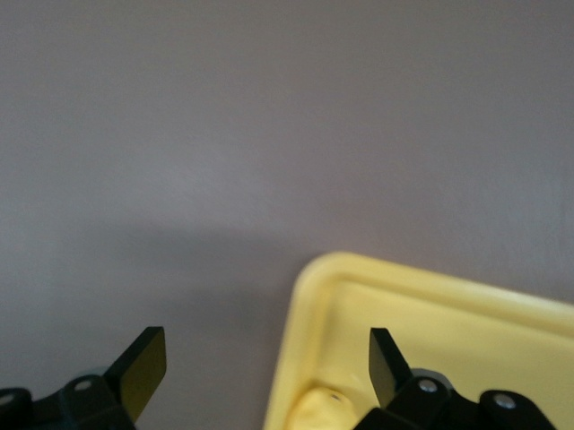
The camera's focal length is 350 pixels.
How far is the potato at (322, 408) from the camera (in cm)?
26.7
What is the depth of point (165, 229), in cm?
32.7
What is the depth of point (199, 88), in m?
0.326
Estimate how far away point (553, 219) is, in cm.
23.8
